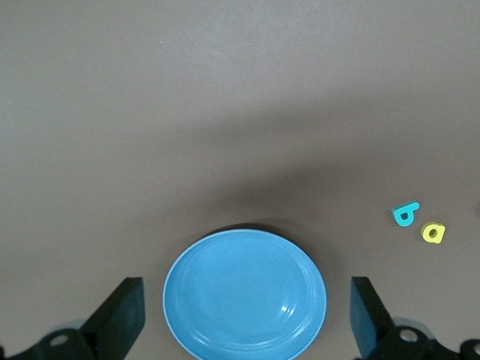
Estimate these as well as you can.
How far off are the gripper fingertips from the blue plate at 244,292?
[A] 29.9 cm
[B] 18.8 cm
A
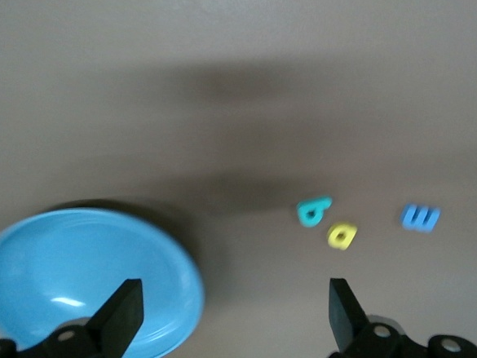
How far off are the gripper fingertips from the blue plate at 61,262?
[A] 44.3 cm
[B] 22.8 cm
B
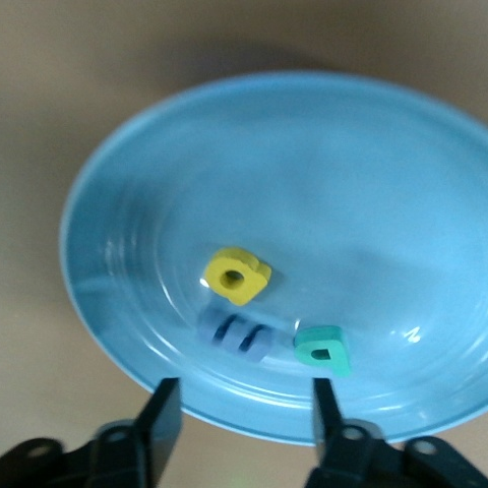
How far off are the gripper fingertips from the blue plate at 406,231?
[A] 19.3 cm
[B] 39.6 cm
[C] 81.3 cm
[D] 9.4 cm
D
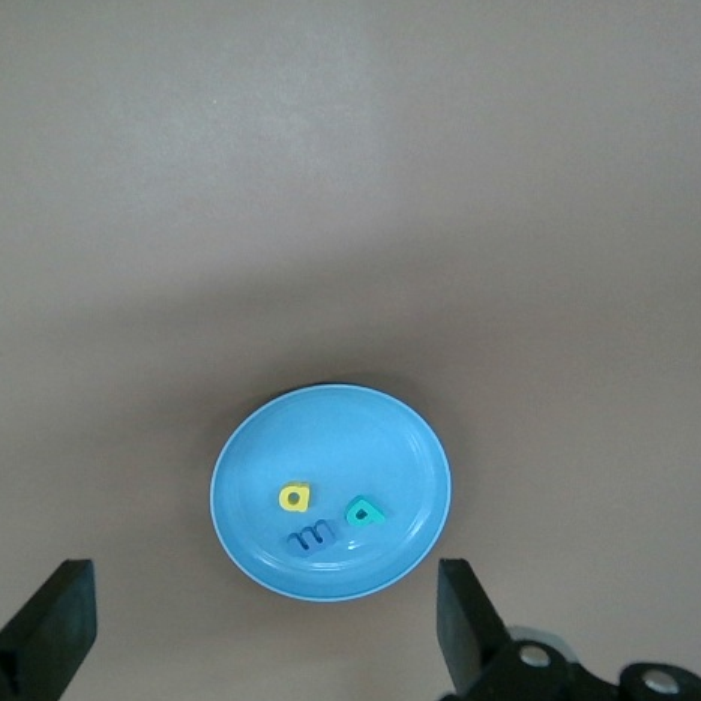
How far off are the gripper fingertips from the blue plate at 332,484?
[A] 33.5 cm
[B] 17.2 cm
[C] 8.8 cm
A
